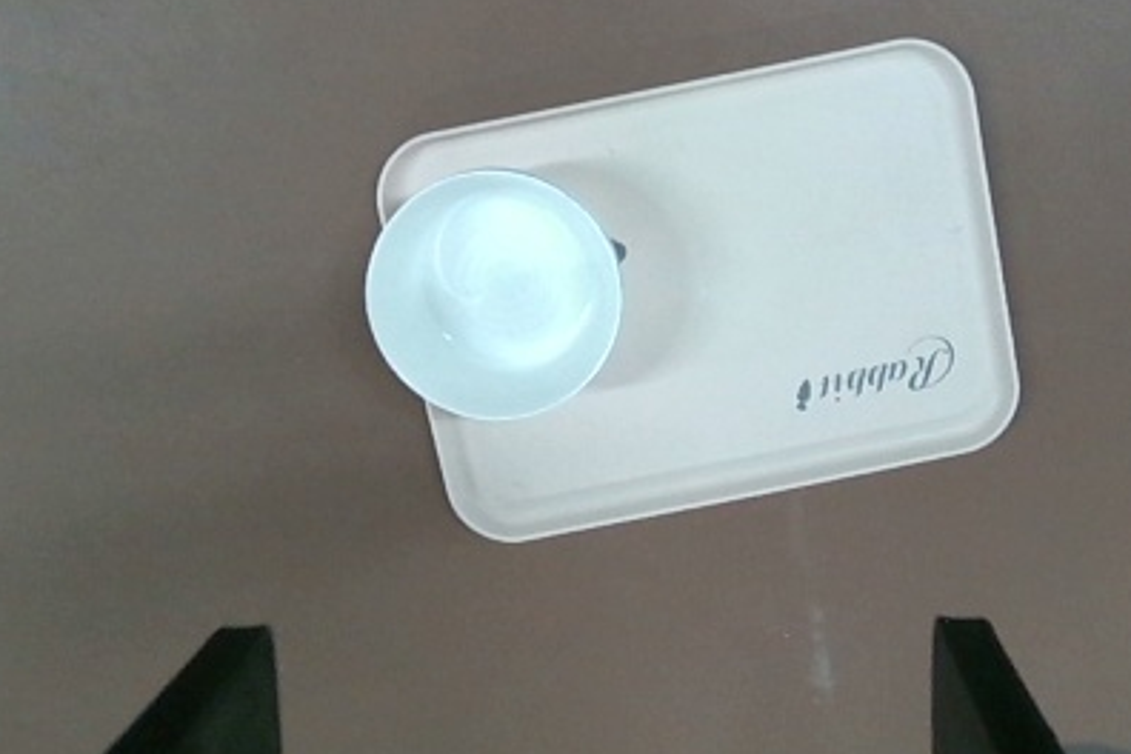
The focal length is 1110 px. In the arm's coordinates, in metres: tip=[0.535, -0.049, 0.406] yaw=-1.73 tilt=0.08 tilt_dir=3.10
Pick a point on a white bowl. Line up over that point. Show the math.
White bowl: pixel (495, 292)
Spot straight below the gripper: (652, 212)
Gap right in the image ≈ -0.080 m
Gap up in the image ≈ -0.037 m
Image right, in the arm's axes = (cos(yaw), sin(yaw)) = (cos(-1.73), sin(-1.73)) = (-0.159, -0.987)
Image up, in the arm's axes = (-sin(yaw), cos(yaw)) = (0.987, -0.159)
Move = gap right × image right + gap up × image up = -0.080 × (-0.159, -0.987) + (-0.037) × (0.987, -0.159) = (-0.024, 0.085) m
New position = tip + move = (0.535, -0.049) + (-0.024, 0.085) = (0.511, 0.036) m
Length of the move = √((-0.024)² + 0.085²) = 0.088 m
Lined up already (within 0.02 m)? 0.088 ≥ 0.02, so no
